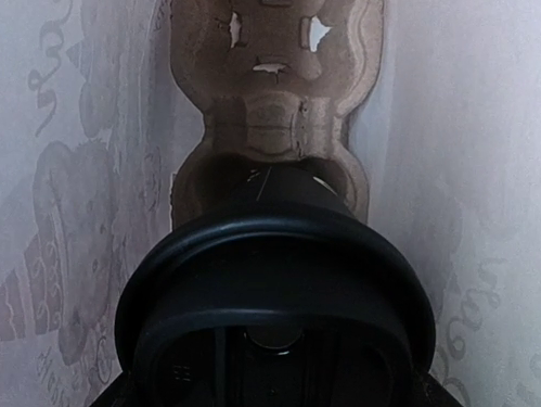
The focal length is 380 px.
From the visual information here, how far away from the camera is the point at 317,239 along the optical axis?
0.081 metres

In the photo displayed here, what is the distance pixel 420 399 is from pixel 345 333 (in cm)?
2.6

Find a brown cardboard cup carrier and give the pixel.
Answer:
(275, 48)

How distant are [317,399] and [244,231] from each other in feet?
0.134

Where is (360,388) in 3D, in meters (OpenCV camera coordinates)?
(0.020, 0.040, 0.075)

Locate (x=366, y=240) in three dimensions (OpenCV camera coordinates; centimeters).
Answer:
(2.1, 0.8, 8.1)

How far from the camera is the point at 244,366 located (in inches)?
3.09

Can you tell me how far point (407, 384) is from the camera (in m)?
0.072

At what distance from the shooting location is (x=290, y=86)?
17.4 centimetres

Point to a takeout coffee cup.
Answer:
(275, 319)

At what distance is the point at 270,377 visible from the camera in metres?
0.079

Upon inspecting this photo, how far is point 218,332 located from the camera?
72 millimetres

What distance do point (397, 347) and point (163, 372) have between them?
48 mm

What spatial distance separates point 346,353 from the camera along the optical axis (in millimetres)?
74

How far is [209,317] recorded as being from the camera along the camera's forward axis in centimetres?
6.7

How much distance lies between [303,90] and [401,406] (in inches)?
5.53
